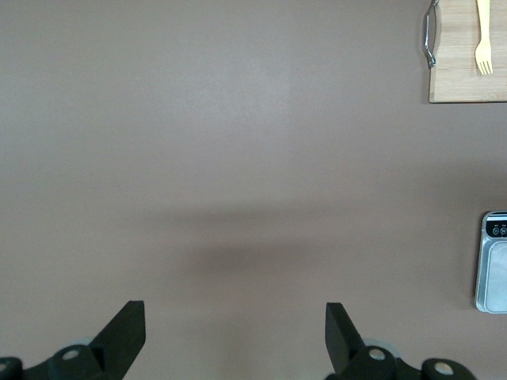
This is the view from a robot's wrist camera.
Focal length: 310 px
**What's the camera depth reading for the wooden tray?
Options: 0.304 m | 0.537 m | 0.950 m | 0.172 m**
0.537 m

